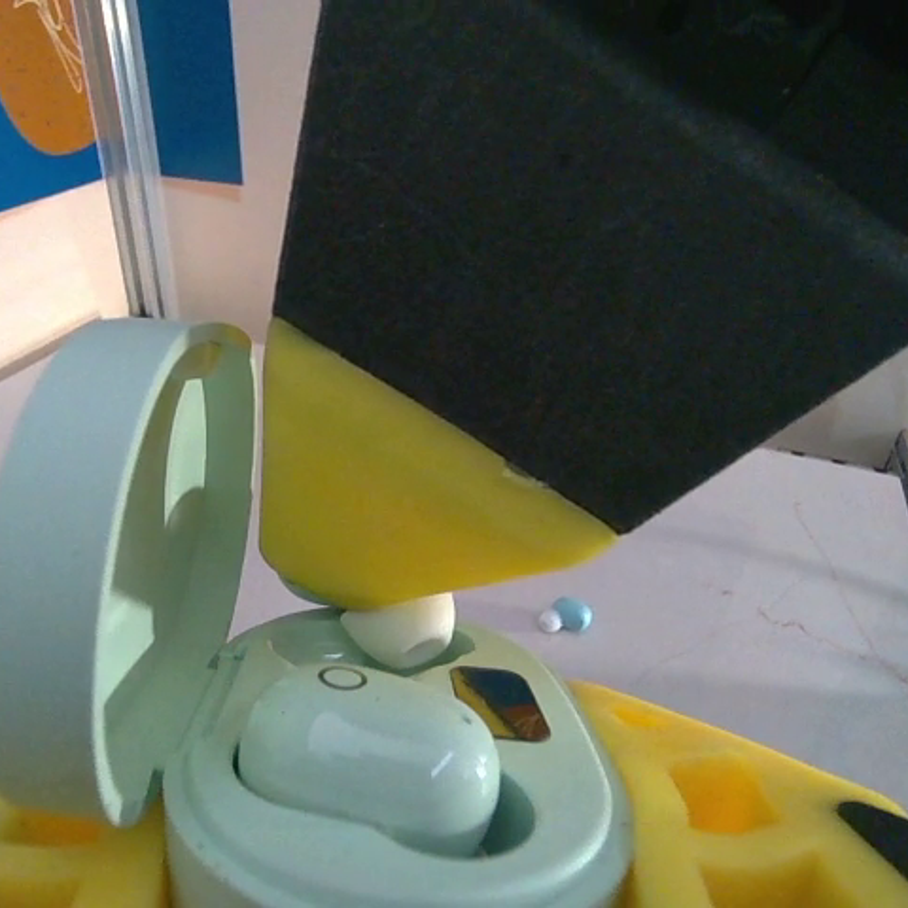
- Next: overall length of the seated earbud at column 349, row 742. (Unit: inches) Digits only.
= 0.8
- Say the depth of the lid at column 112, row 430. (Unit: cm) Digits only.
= 4.5
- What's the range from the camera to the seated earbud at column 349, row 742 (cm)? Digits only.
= 5.6
